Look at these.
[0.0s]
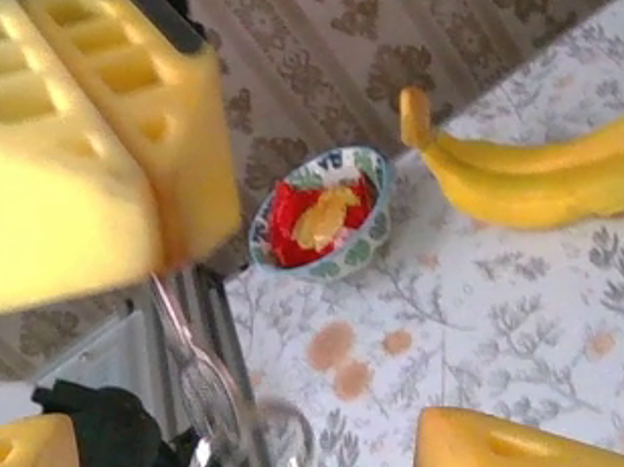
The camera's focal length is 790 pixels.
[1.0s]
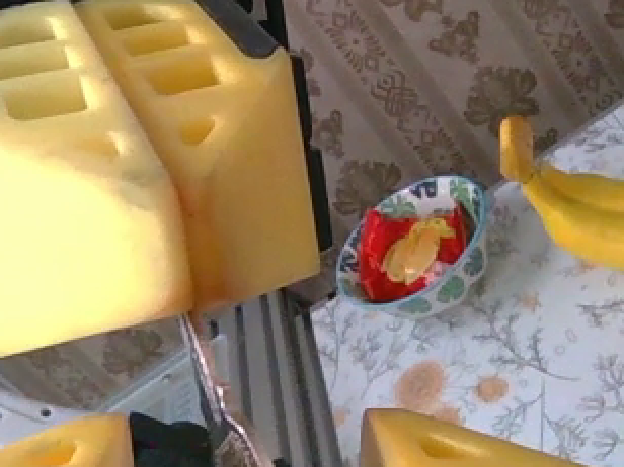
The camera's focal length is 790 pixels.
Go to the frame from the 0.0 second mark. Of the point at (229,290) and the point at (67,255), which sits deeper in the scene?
the point at (229,290)
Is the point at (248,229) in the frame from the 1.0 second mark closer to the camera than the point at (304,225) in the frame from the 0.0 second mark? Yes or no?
yes
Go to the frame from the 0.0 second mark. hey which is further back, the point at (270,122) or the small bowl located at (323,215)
the point at (270,122)
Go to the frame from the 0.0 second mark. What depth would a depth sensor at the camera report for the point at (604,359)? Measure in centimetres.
~45 centimeters
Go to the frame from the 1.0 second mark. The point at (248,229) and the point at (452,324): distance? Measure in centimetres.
~50 centimeters
